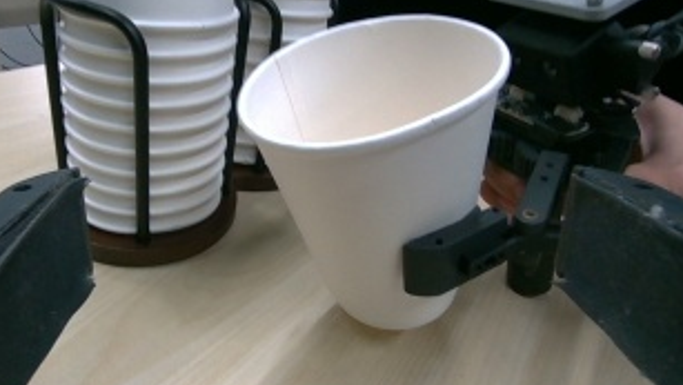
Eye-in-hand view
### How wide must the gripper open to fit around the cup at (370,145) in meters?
0.082 m.

